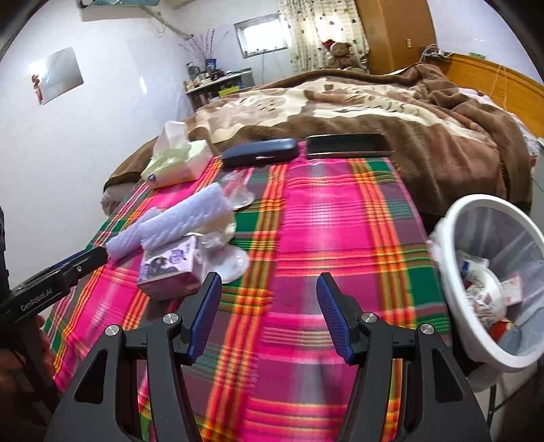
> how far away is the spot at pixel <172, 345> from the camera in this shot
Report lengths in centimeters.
6 centimeters
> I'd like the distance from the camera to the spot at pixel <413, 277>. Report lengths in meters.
0.15 meters
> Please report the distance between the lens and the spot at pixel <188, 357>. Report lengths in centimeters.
6 centimeters
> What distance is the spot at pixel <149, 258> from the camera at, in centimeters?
20 centimeters
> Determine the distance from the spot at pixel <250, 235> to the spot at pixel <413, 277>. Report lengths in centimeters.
18 centimeters
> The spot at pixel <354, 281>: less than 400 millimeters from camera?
yes
